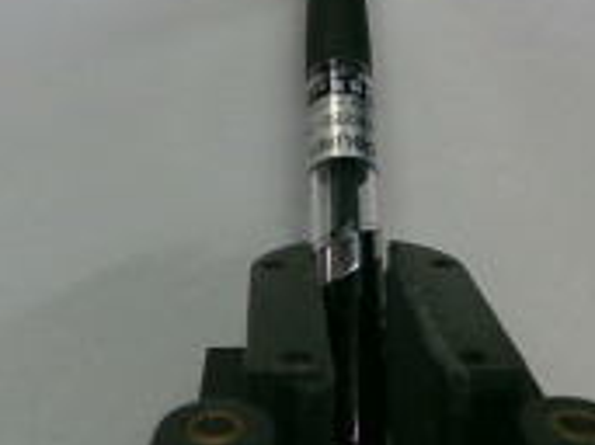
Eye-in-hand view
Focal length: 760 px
the black pen at (339,99) camera range (meters): 0.119
farther item, the surface at (353,241) vs the surface at (589,199): surface at (589,199)
the surface at (78,112) distance from viewpoint (meters): 0.138
